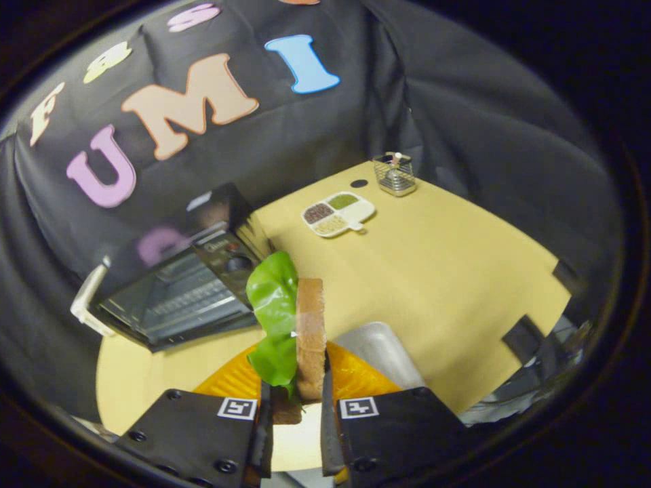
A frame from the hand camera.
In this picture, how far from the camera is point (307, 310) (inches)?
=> 4.4 inches
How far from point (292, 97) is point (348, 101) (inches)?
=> 7.4 inches
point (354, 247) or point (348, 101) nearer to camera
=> Point (354, 247)
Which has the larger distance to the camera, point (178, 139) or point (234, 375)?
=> Point (178, 139)
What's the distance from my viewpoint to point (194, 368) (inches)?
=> 11.2 inches
